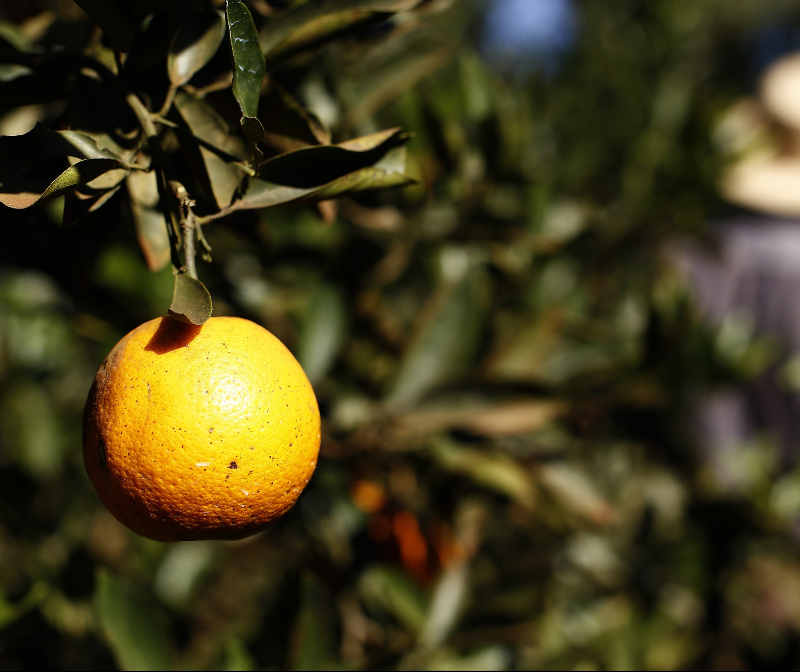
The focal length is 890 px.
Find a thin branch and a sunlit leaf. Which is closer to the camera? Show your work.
Thin branch: at (189, 240), depth ≈ 26.4 cm
Sunlit leaf: at (194, 45), depth ≈ 30.1 cm
Comparison: 26.4 < 30.1
Closer to the camera: thin branch
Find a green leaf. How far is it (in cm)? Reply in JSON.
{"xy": [442, 337], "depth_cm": 46.2}
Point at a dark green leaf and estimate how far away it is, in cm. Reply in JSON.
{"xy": [329, 159], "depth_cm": 28.4}
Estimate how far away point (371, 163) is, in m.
0.29
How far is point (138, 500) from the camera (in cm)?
26.3
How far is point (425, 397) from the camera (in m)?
0.45
